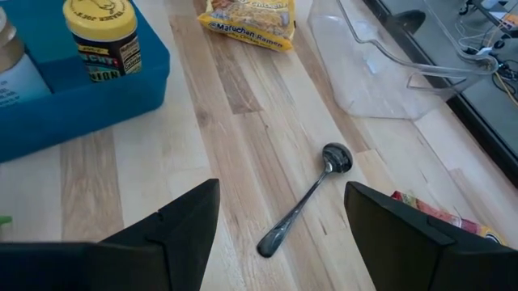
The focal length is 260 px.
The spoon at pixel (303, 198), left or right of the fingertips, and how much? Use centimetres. right: 3.6
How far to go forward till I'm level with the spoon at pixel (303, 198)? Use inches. 5.7
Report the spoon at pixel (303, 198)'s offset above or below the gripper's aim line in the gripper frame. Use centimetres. down: 9.3
